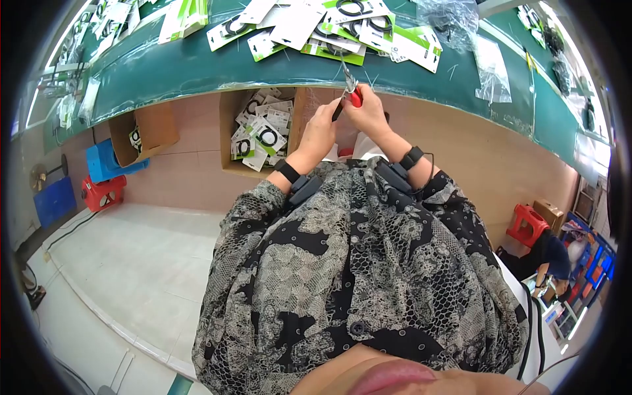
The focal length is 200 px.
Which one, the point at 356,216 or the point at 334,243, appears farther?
the point at 356,216

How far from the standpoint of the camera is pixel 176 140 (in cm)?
126.7

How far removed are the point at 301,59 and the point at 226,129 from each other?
53.6 cm

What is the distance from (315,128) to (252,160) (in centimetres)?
63.3

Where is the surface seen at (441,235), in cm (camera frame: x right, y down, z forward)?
(14.5, 4.8, 19.5)

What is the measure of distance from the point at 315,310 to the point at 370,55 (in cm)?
62.1

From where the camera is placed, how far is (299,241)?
22.0cm

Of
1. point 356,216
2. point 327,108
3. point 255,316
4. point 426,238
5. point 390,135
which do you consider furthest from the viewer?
point 327,108

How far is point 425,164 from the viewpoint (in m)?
0.325

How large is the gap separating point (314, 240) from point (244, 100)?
997mm

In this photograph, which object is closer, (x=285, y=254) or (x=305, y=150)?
(x=285, y=254)

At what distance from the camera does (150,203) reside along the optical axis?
1.559 metres

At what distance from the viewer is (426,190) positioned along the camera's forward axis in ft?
1.067

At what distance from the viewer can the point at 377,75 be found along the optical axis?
498 mm

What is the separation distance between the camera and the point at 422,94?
1.668 ft

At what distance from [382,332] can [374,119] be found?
33.4 centimetres

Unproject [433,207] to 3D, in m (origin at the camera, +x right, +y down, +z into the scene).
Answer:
(0.212, 0.026, 0.314)

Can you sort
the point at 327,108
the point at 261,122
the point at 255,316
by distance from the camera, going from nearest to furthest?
1. the point at 255,316
2. the point at 327,108
3. the point at 261,122

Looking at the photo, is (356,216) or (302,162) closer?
(356,216)

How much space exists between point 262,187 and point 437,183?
0.320 meters

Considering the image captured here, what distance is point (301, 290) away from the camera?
178 mm

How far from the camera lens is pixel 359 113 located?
1.164ft

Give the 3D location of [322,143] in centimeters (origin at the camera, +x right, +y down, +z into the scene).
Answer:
(1.5, -9.4, 37.3)
